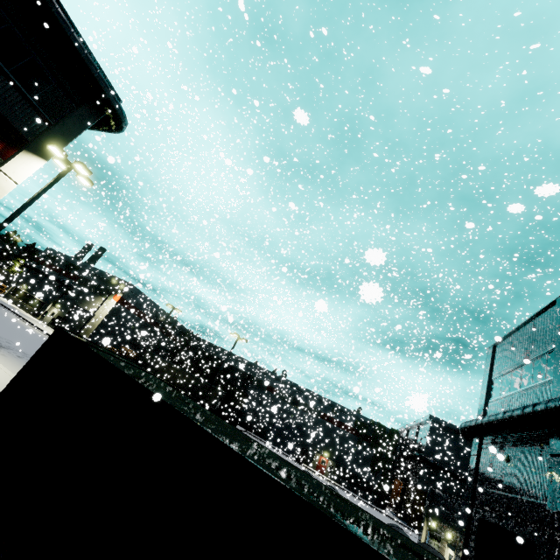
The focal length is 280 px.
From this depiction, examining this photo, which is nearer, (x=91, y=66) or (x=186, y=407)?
(x=186, y=407)

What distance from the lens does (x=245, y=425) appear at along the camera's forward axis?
5072cm

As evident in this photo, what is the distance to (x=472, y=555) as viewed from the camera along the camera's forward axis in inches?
564

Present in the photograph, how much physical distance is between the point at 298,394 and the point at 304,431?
20.4 ft

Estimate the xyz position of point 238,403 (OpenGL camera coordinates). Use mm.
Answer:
(-6336, -18876, -42688)

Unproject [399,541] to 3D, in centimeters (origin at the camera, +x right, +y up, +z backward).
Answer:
(123, -270, -289)

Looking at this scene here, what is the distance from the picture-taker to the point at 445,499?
19.8 m

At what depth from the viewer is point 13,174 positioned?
43.9 feet

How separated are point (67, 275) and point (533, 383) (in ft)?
196

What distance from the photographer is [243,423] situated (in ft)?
167

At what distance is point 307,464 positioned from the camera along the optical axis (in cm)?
4578

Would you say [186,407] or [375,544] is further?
[186,407]

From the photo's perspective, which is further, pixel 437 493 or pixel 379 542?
pixel 437 493

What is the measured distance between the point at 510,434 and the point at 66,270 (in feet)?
198

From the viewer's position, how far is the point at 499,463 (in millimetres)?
14734

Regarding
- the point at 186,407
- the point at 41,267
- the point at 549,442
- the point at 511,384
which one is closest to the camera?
the point at 186,407

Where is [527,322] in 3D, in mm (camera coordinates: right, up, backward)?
(14525, -2494, -16453)

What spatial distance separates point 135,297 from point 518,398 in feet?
156

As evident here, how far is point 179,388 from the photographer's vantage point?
40719 mm

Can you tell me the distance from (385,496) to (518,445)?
1529 inches

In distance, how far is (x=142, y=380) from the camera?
178 inches

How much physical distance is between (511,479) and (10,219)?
26.7 m

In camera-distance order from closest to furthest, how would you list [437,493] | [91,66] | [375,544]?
[375,544]
[91,66]
[437,493]
